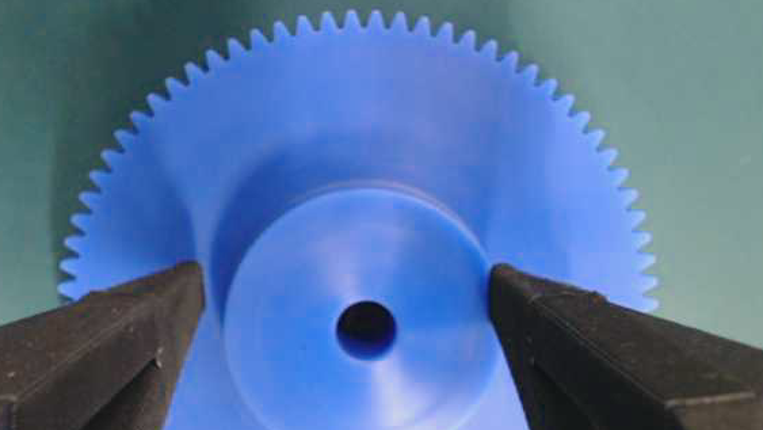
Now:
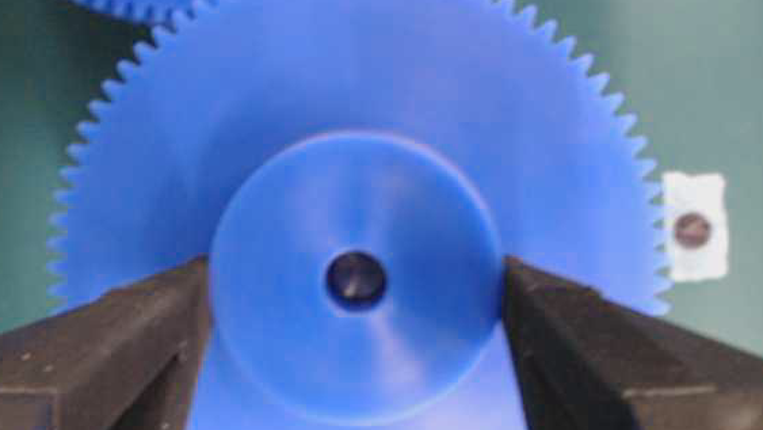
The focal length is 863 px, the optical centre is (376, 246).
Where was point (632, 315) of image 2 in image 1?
on the gripper
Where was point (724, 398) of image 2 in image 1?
on the gripper
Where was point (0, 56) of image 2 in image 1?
out of view
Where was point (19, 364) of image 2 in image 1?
on the gripper
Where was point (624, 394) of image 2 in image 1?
on the gripper
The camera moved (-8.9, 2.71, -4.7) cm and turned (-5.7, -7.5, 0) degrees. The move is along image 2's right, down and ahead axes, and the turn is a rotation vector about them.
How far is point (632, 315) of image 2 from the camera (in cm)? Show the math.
Same point in image 1: it moves with the camera, so can't triangulate
Depth ~ 12.5 cm
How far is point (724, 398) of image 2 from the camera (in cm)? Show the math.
Same point in image 1: it moves with the camera, so can't triangulate
Depth ~ 9.4 cm
